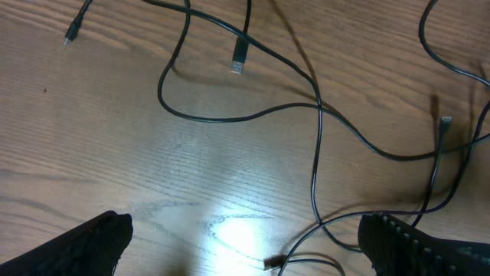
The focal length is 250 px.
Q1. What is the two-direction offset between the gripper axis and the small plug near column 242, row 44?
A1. left: 0.5 centimeters, then up: 4.1 centimeters

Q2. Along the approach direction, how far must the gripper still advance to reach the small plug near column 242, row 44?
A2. 24.7 centimeters

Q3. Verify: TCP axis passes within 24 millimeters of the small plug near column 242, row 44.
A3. nope

